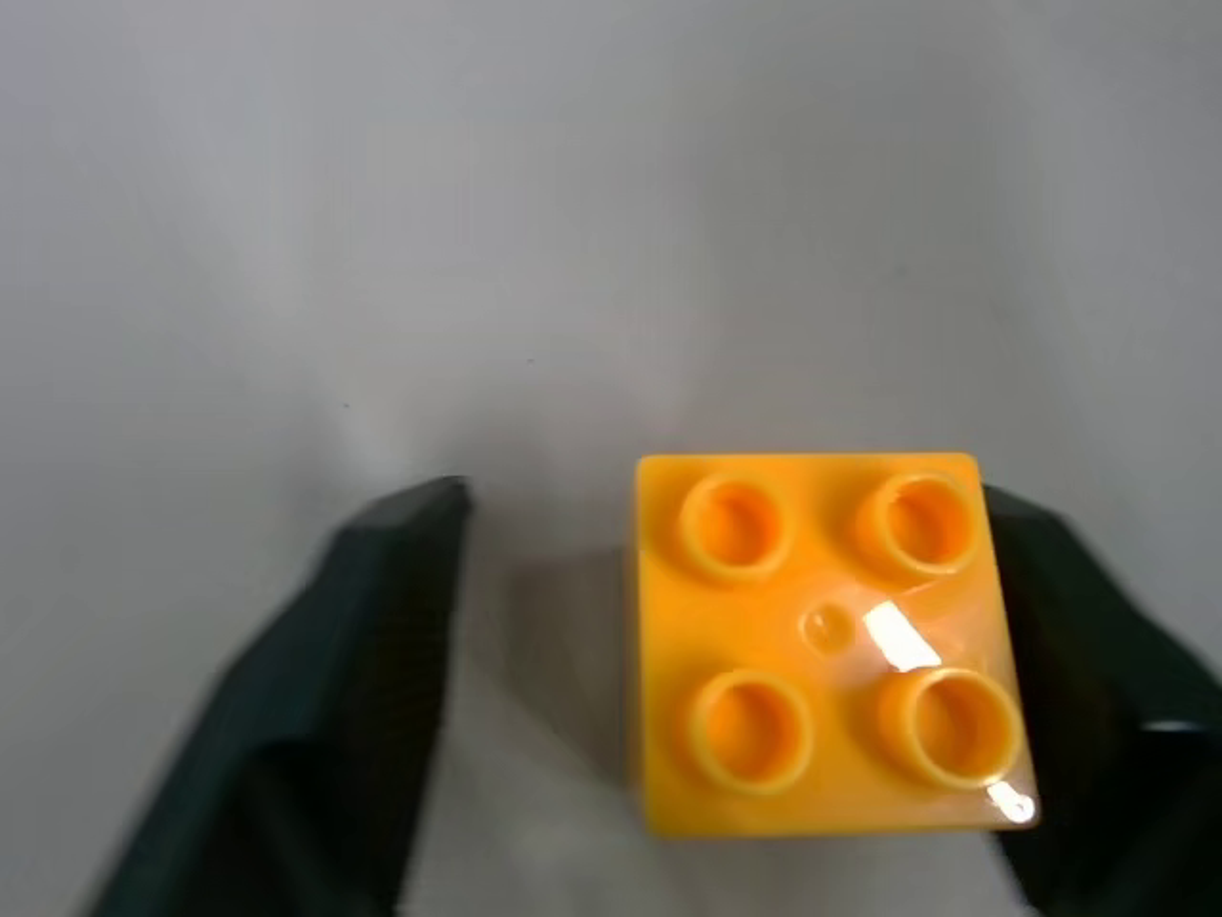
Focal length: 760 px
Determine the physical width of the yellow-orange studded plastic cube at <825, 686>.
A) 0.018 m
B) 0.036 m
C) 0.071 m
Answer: B
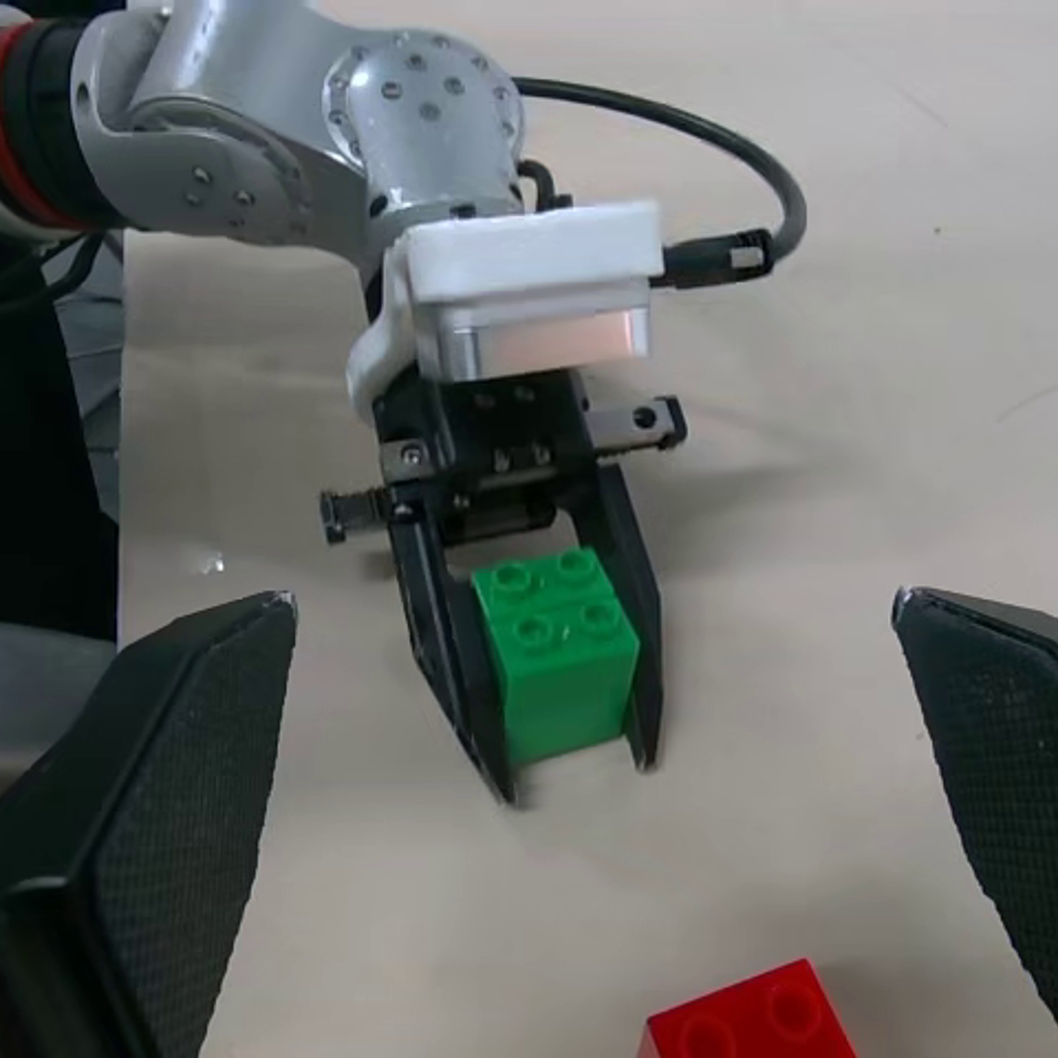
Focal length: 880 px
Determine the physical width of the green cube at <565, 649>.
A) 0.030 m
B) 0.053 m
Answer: A
